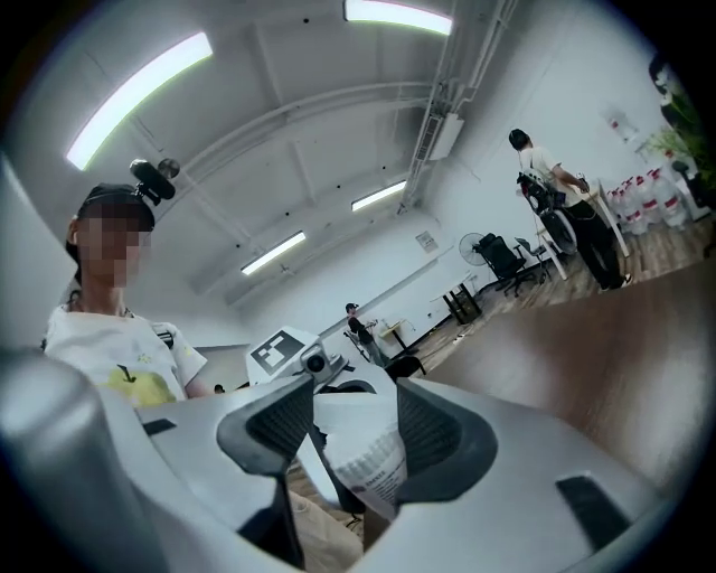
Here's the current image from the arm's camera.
- depth order pixel (x=403, y=242) vs pixel (x=242, y=249) - farther: pixel (x=403, y=242)
- pixel (x=223, y=300) to pixel (x=461, y=213) straight line: 5.77 m
- d_depth(pixel (x=223, y=300), pixel (x=487, y=238)): 0.75 m
- pixel (x=371, y=251) camera depth: 3.95 m
- pixel (x=461, y=213) observed depth: 3.24 m
- direct distance pixel (x=403, y=242)–pixel (x=371, y=251): 0.83 m
- distance from camera to pixel (x=293, y=272): 3.75 m
